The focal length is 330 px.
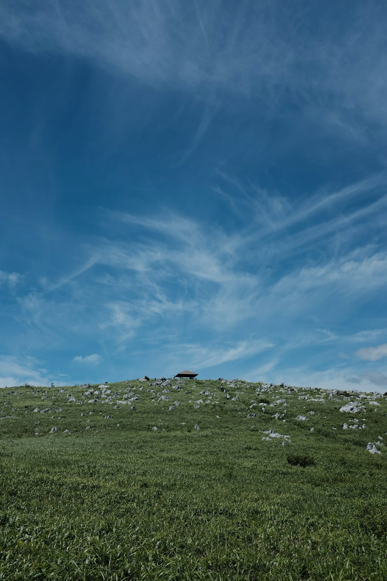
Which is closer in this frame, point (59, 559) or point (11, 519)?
point (59, 559)

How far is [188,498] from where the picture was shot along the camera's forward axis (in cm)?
1345

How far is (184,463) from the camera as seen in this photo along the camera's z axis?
20969 millimetres

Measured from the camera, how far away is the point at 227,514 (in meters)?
11.9

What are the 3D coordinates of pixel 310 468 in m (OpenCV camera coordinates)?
(7.24, 11.00, 20.48)

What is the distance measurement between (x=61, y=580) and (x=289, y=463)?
58.5 ft

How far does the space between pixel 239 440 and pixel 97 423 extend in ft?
51.0

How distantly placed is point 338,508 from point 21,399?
47.1 metres

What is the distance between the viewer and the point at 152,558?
8.34m

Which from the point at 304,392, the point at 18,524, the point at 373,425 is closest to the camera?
the point at 18,524

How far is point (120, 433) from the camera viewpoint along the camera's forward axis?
3147 centimetres

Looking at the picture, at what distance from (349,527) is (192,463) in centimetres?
1142

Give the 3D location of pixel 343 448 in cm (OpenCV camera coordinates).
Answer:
(1153, 1216, 2545)

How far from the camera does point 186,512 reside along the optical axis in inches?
461

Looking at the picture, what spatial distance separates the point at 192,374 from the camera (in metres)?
77.7

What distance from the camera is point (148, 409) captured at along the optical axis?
3912cm

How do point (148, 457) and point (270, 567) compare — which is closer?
point (270, 567)

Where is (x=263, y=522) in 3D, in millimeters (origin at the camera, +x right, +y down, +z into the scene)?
(2410, 8000, 11453)

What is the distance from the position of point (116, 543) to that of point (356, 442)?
24777 mm

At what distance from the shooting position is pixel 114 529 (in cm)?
952

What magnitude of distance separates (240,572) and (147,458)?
15.4 meters

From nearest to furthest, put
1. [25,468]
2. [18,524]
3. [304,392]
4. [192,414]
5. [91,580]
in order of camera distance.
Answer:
[91,580] < [18,524] < [25,468] < [192,414] < [304,392]

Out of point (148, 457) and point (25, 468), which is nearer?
point (25, 468)
